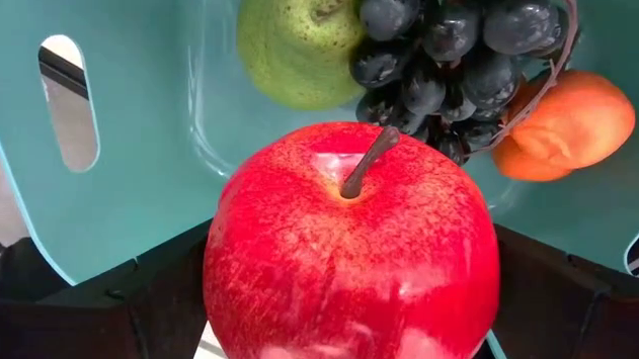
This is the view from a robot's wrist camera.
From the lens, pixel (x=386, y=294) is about 6.5 centimeters away.
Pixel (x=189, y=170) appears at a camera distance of 23.7 centimeters.
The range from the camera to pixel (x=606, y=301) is 5.8 centimeters.
